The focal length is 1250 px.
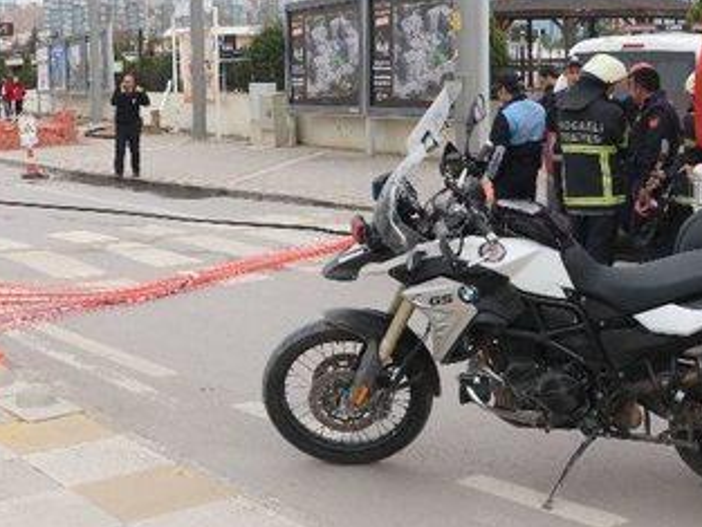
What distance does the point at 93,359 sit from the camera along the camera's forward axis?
7.52 meters

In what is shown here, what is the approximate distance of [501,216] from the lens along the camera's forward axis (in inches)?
196

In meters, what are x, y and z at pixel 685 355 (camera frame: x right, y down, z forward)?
(1.25, 0.34, 4.74)

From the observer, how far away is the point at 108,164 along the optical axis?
24.1 metres

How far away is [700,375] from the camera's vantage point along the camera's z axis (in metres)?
4.59

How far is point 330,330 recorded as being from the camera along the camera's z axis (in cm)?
534

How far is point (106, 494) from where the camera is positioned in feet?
16.7

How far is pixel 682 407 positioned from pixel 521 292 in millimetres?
742

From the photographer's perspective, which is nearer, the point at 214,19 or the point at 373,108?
the point at 373,108

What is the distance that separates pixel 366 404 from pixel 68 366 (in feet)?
8.75

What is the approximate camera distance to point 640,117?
919 centimetres

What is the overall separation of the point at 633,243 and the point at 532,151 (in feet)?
3.49

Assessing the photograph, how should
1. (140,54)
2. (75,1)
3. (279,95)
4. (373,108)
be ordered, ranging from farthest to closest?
(75,1)
(140,54)
(279,95)
(373,108)

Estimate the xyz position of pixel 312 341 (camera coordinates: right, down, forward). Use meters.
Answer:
(-0.16, 0.34, 5.36)

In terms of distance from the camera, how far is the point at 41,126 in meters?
31.9

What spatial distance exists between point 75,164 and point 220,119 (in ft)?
16.8

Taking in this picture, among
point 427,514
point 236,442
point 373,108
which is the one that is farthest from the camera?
point 373,108

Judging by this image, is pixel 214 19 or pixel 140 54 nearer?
pixel 214 19

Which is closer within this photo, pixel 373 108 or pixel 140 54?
pixel 373 108

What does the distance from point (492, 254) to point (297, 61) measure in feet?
63.6

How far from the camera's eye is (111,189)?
19686 mm

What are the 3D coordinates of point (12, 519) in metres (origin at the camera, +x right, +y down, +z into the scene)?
(-1.32, 1.00, 4.85)

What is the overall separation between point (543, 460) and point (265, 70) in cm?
3254
